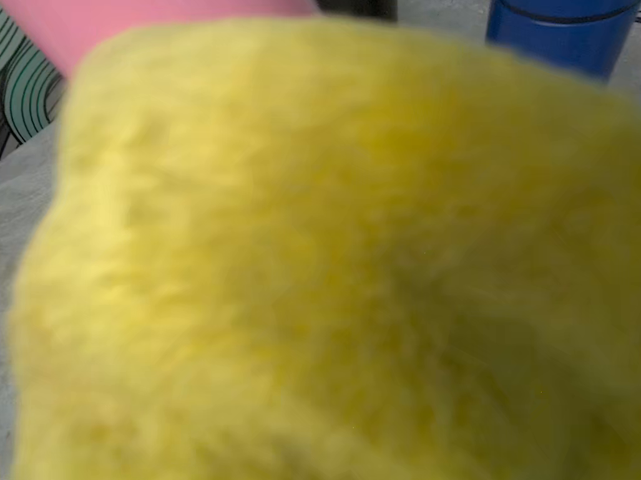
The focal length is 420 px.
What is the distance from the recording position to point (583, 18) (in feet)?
0.602

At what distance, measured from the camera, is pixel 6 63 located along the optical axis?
0.523 meters

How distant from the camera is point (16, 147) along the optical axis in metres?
0.575

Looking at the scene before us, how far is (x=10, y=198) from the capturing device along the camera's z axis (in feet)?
1.567

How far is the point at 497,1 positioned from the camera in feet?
0.688

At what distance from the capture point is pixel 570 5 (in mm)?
181
